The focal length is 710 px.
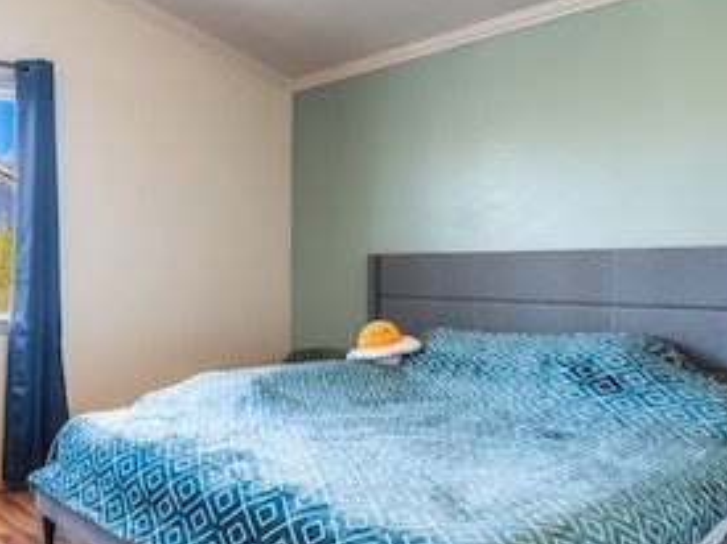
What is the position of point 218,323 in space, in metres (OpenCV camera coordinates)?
(-0.97, 0.34, 4.52)

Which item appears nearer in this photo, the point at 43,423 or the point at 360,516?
the point at 360,516

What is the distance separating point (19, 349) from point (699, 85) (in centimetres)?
341

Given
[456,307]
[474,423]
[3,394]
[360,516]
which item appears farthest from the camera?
[456,307]

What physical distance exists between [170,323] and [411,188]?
5.47 ft

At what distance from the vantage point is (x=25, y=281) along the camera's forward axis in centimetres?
340

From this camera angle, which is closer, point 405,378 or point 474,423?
point 474,423

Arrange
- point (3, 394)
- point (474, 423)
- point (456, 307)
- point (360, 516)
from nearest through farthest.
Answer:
1. point (360, 516)
2. point (474, 423)
3. point (3, 394)
4. point (456, 307)

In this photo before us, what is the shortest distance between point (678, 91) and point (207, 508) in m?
2.79

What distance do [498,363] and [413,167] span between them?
1.41 metres

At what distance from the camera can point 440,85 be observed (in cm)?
425

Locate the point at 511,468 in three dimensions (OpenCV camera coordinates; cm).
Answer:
(42, 60, 227)

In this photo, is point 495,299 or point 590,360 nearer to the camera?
point 590,360

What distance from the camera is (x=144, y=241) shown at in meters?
4.09

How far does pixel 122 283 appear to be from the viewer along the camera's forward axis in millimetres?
3977

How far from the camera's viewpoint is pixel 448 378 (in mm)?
3502

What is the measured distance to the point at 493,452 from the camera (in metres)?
2.45

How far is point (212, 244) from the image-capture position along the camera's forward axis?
14.7 ft

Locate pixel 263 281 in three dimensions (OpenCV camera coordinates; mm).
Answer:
(-721, 67, 4834)

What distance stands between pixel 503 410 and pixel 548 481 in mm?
962

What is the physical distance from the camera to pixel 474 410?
3.08 meters

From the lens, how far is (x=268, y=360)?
4.91m

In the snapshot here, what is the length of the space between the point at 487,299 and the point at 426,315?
37 cm
